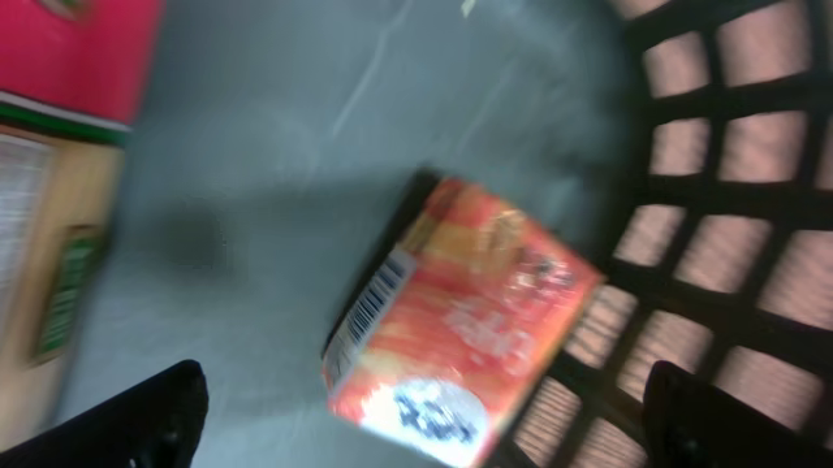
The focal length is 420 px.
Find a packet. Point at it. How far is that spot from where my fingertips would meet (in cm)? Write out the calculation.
Where the fingertips would meet: pixel (414, 385), depth ≈ 9.5 cm
Packet: pixel (452, 330), depth ≈ 11.3 cm
Ahead = object depth - fingertip depth = 11.3 - 9.5 = 1.8 cm
Right of the fingertips ≈ 1.0 cm
Down from the fingertips ≈ -0.8 cm
Distance = √(ahead² + right² + down²) = √(1.8² + 1.0² + (-0.8)²) = 2.2 cm
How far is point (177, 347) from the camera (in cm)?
12.2
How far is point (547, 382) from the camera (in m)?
0.140
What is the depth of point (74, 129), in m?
0.085
